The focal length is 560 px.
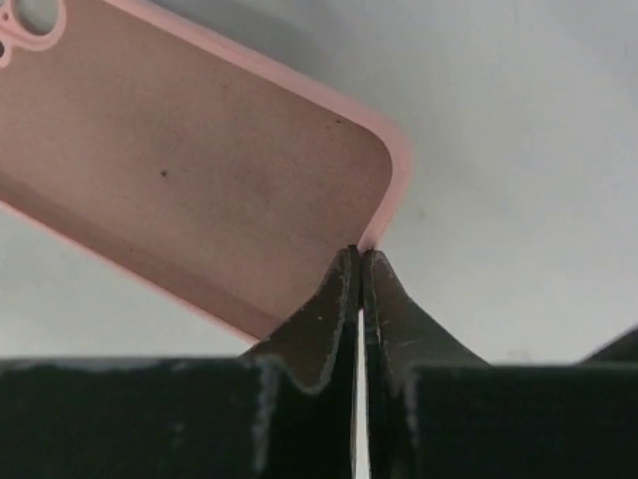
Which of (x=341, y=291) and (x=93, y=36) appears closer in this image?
(x=341, y=291)

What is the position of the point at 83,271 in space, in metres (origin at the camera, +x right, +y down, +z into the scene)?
(-0.089, 0.012, 0.220)

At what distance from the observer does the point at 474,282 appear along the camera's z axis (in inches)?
7.46

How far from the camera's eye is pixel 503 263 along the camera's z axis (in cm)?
18.3

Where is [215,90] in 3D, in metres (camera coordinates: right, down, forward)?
(-0.029, -0.042, 0.157)

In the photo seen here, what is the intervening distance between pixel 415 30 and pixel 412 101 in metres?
0.020

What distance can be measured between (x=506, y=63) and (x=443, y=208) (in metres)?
0.050

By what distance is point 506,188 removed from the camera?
168mm

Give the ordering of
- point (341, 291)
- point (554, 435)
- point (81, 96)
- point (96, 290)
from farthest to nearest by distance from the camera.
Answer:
1. point (96, 290)
2. point (81, 96)
3. point (341, 291)
4. point (554, 435)

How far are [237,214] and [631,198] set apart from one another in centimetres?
12.1

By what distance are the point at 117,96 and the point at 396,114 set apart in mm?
82

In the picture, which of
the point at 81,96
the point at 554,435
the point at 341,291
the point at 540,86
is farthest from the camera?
the point at 81,96

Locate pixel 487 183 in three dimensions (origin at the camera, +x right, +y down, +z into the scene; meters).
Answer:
(0.052, -0.017, 0.168)

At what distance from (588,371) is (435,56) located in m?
0.132

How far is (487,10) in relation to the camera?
5.57 inches

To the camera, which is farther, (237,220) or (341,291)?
(237,220)

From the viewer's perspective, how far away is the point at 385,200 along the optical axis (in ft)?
0.494

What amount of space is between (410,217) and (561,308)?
6.3 cm

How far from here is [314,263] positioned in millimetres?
170

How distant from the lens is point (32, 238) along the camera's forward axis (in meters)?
0.216

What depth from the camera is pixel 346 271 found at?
127 millimetres

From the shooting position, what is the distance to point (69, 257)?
0.713 feet

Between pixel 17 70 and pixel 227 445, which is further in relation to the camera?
pixel 17 70
